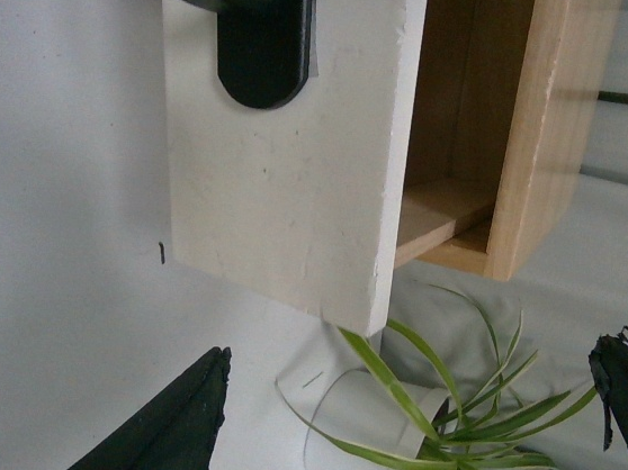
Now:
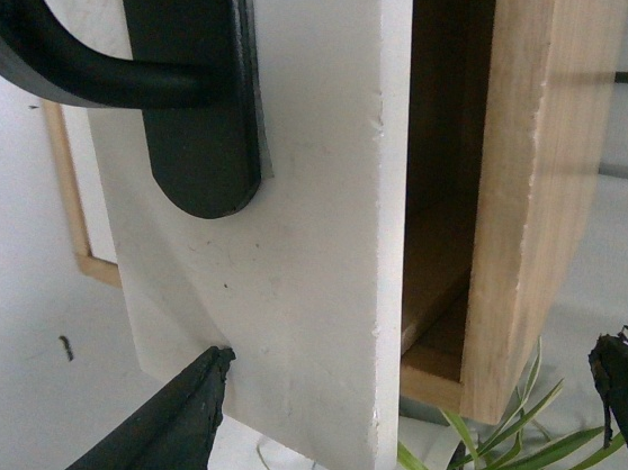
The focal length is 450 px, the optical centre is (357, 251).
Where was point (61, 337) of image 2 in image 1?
[159, 243]
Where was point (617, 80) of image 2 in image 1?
[599, 98]
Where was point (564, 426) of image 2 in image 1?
[535, 393]
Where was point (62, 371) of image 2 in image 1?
[155, 271]
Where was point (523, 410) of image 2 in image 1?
[502, 376]
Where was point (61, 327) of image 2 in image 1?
[160, 235]
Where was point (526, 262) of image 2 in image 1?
[534, 174]
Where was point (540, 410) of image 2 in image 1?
[516, 378]
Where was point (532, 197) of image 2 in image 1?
[542, 131]
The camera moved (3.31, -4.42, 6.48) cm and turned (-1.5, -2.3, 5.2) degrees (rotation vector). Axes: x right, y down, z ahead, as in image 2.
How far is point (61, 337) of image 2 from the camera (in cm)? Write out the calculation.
Match in image 1: (159, 243)
Lens distortion: small
Without the rotation = (159, 243) rotated by (1.5, 2.3, -5.2) degrees = (180, 248)
Parallax in x = 180 − 61 = 119 px
Pixels from centre = 180 − 357 = -177 px
Depth = (focal length × move right − pixels from centre × move ahead) / parallax = (450 × 3.31 − (-177) × 6.48) / 119 = (1489.5 − (-1146.96)) / 119 = 2636.46 / 119 = 22.2 cm
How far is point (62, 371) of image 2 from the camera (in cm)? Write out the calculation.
Match in image 1: (155, 271)
Lens distortion: small
Without the rotation = (155, 271) rotated by (1.5, 2.3, -5.2) degrees = (179, 276)
Parallax in x = 179 − 62 = 117 px
Pixels from centre = 179 − 357 = -178 px
Depth = (focal length × move right − pixels from centre × move ahead) / parallax = (450 × 3.31 − (-178) × 6.48) / 117 = (1489.5 − (-1153.44)) / 117 = 2642.94 / 117 = 22.6 cm
